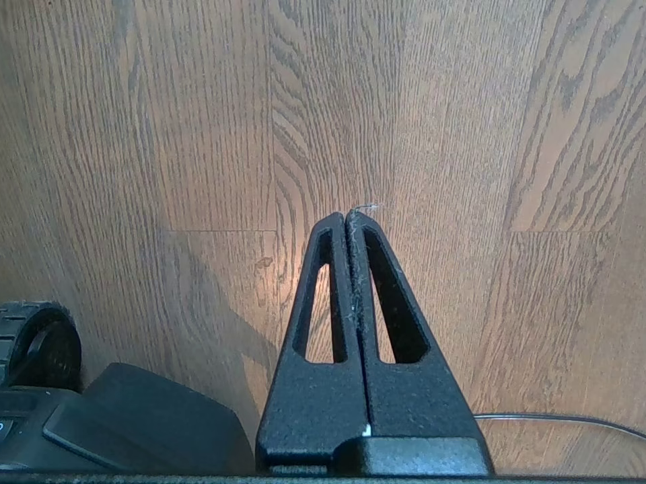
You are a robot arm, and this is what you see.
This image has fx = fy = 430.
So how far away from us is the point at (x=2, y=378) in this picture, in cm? 40.2
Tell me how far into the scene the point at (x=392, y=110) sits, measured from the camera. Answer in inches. 16.8
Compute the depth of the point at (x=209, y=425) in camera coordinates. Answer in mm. 484
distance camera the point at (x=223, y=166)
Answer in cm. 45.0
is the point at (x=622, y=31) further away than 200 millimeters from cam yes
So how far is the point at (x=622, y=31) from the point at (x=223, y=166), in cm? 39.6
